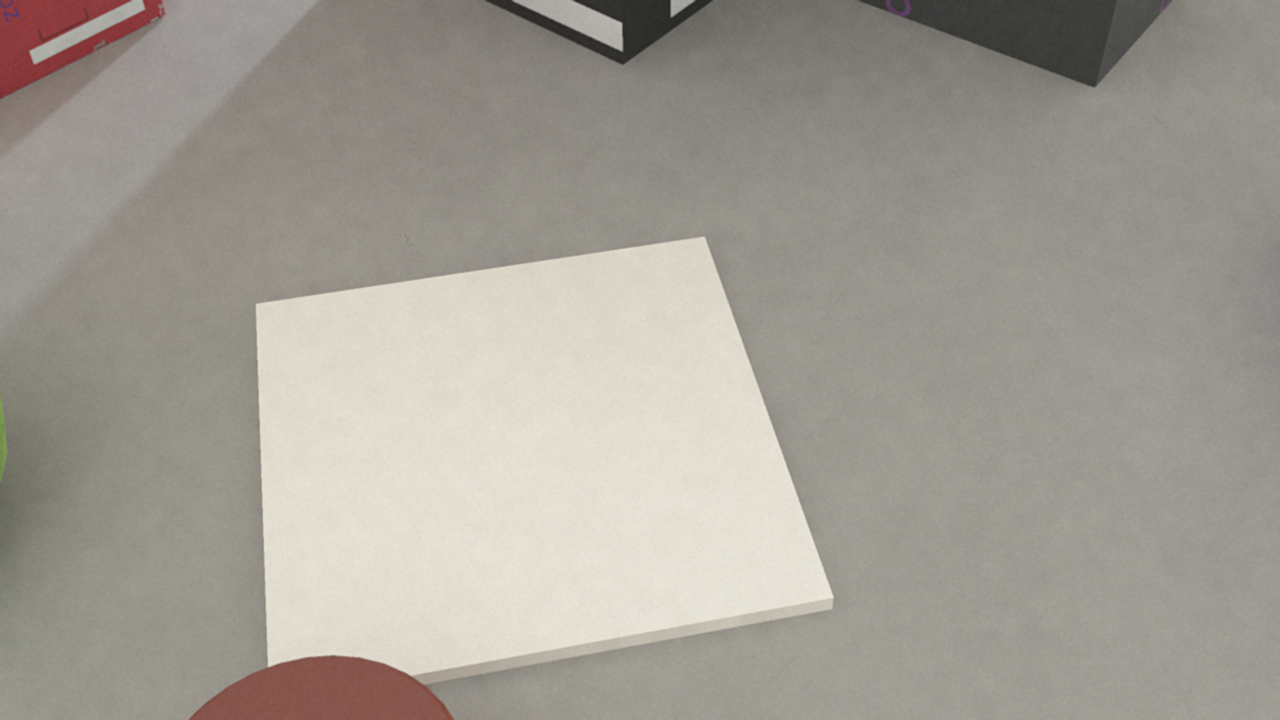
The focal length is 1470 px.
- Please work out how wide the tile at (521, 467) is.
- The real width of the tile at (521, 467) is roughly 10.6 centimetres.
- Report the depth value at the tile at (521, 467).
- Measured from the camera, the tile at (521, 467) is 30.3 centimetres away.
